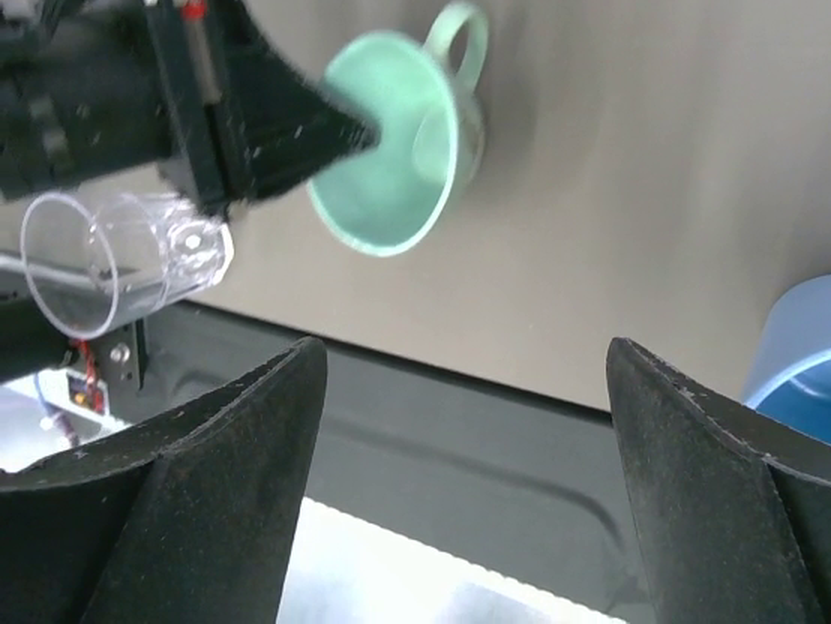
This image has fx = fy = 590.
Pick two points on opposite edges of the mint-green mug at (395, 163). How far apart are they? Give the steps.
Physical span ≈ 9.0 cm
Endpoints: (382, 255), (414, 41)
Span in the image = sqrt((414 - 382)^2 + (255 - 41)^2) = 216 px
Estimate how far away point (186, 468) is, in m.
0.076
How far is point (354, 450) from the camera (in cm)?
38.4
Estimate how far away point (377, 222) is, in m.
0.281
